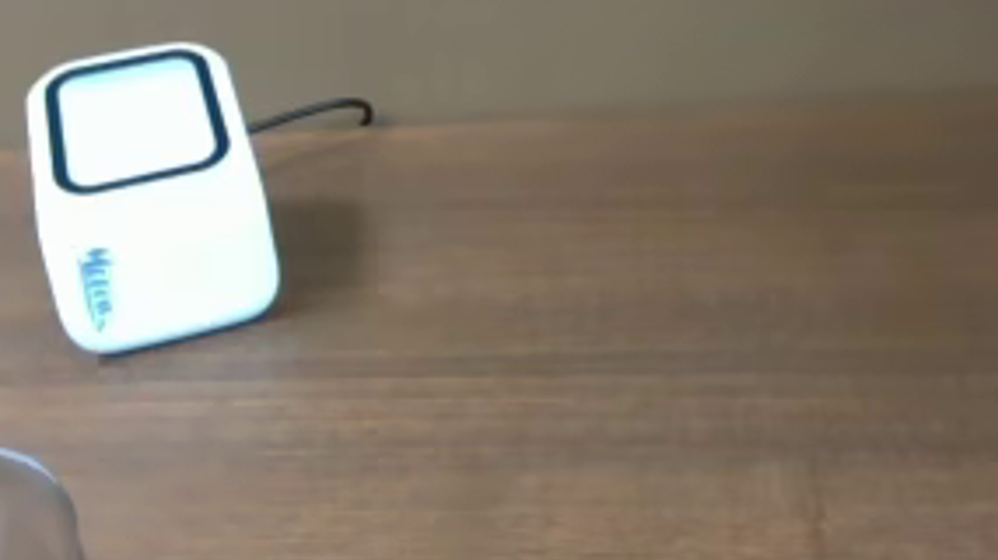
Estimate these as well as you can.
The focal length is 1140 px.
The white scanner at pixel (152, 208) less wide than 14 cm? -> Yes
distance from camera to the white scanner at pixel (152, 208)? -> It's 45.0 cm away.
